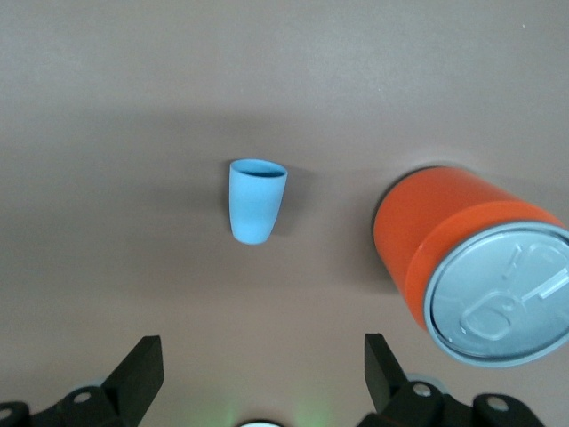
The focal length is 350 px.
Operator: What is the true 3D distance from the point at x=204, y=122 to the point at x=14, y=160?
Robot: about 29.6 cm
Operator: Report the point-to-point distance between the point at x=400, y=113 and the point at x=327, y=411.
Robot: about 55.8 cm
Operator: how far is it the point at x=207, y=197 to the point at x=238, y=57
Robot: about 20.0 cm
Operator: Say which is more distant from the camera: the point at x=404, y=25 or the point at x=207, y=197.
Robot: the point at x=207, y=197
Operator: The point at x=204, y=122 vs the point at x=327, y=411, which is nearer the lens?
Robot: the point at x=204, y=122
Operator: More than 23 cm between the camera and the point at x=238, y=57? Reply YES or NO.
Robot: YES
